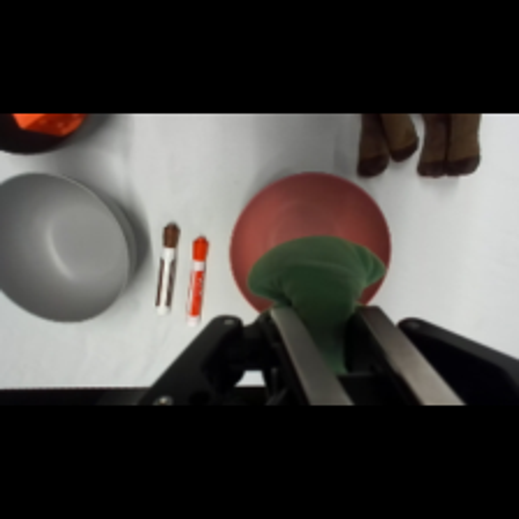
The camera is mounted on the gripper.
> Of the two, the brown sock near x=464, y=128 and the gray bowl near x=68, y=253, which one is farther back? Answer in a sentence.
I'd go with the gray bowl.
